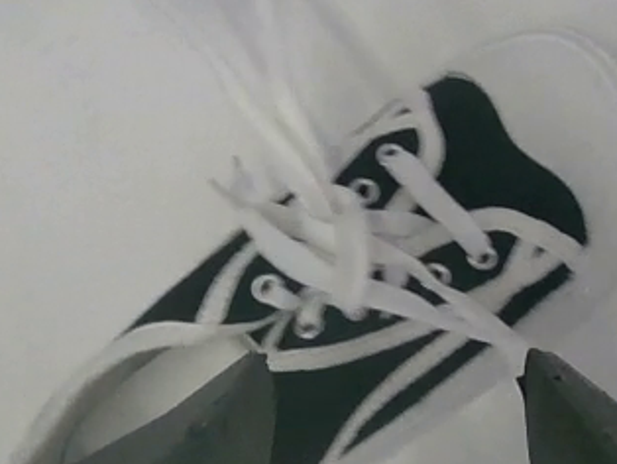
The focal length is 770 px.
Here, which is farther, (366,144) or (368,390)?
(366,144)

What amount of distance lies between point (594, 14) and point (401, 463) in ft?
0.597

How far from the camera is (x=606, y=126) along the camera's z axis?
0.774ft

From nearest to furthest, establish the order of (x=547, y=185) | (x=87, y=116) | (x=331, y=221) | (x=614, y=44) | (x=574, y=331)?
1. (x=331, y=221)
2. (x=547, y=185)
3. (x=574, y=331)
4. (x=614, y=44)
5. (x=87, y=116)

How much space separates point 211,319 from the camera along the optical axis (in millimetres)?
217

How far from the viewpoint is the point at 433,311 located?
0.746 ft

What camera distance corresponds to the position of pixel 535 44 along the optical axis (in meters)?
0.249

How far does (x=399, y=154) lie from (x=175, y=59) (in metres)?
0.130

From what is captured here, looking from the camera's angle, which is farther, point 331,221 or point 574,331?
point 574,331

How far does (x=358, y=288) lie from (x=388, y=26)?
5.53 inches

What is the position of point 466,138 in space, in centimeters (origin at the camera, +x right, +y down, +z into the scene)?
(5.1, -3.0, 24.4)

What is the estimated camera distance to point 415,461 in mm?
262

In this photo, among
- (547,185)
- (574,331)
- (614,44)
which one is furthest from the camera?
(614,44)

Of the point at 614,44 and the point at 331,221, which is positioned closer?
the point at 331,221

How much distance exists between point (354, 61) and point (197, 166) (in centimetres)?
7.5

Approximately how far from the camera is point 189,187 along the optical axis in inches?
12.31

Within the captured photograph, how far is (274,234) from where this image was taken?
215 mm

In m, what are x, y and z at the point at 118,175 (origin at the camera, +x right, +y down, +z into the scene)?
(-0.075, -0.022, 0.323)

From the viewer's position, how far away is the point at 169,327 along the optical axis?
21.7 centimetres

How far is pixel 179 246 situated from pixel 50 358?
0.067m

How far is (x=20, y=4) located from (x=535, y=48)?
0.229 metres

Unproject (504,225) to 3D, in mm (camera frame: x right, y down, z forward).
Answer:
(60, -2, 231)

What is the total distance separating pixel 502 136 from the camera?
0.243 metres
